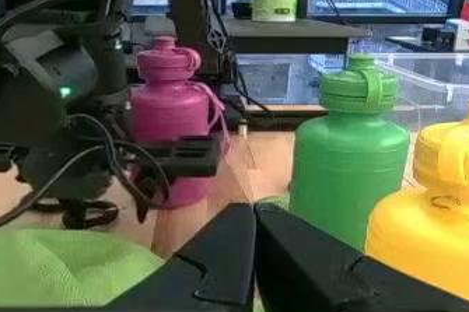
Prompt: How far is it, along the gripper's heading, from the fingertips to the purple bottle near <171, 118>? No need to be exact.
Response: 30 cm from the fingertips.

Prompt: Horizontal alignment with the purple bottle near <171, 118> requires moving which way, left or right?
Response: Easy: left.

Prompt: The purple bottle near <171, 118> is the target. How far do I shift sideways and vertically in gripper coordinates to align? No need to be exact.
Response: Move the gripper 3 cm left and 6 cm down.

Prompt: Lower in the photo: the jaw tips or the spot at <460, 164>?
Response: In the photo, the jaw tips appear lower than the spot at <460, 164>.

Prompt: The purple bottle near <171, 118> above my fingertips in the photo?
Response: Yes.

